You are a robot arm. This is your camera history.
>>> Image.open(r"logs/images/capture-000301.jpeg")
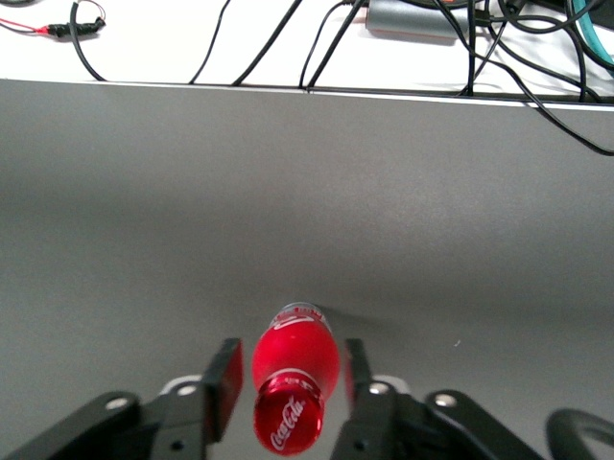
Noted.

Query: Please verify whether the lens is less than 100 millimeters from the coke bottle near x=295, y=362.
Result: nope
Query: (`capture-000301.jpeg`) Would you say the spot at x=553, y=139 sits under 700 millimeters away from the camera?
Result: yep
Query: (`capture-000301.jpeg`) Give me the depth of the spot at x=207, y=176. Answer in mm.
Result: 331 millimeters
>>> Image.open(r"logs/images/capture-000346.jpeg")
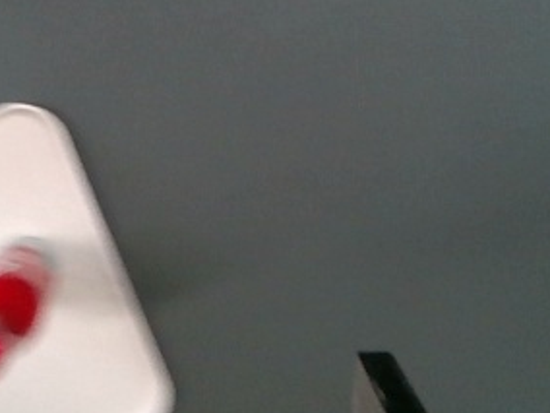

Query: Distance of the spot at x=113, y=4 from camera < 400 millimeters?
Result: nope
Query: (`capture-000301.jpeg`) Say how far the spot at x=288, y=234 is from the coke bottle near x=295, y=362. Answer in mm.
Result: 165 millimeters
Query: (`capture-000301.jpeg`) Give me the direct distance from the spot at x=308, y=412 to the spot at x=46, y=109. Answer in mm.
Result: 357 millimeters
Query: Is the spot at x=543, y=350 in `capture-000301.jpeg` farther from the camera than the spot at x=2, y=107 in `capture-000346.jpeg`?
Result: nope
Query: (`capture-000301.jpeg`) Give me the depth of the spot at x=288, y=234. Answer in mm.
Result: 327 millimeters
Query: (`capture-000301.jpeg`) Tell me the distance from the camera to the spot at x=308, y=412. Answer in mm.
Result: 140 millimeters
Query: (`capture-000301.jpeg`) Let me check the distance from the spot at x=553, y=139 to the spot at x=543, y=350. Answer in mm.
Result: 191 millimeters
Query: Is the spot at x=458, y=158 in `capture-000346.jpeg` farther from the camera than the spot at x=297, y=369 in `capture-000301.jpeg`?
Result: yep
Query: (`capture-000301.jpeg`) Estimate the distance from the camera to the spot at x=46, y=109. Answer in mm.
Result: 333 millimeters
